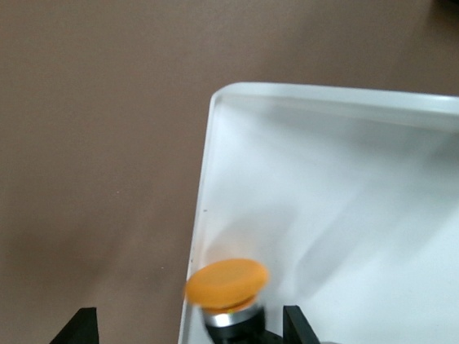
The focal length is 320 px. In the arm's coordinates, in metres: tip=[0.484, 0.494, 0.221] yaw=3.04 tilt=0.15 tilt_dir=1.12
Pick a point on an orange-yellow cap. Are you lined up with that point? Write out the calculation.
Orange-yellow cap: at (227, 283)
Spot straight below the gripper: (190, 305)
Gap right in the picture: about 0.019 m
Gap up in the picture: about 0.018 m
Picture right, in the arm's axes = (cos(yaw), sin(yaw)) = (cos(3.04), sin(3.04)) = (-0.995, 0.101)
Picture up, in the arm's axes = (-sin(yaw), cos(yaw)) = (-0.101, -0.995)
Move = gap right * picture right + gap up * picture up = 0.019 * (-0.995, 0.101) + 0.018 * (-0.101, -0.995) = (-0.021, -0.016) m
New position = tip + move = (0.484, 0.494) + (-0.021, -0.016) = (0.463, 0.478) m
Length of the move = sqrt((-0.021)^2 + (-0.016)^2) = 0.026 m
Lined up (within 0.02 m)? 0.026 >= 0.02, so no
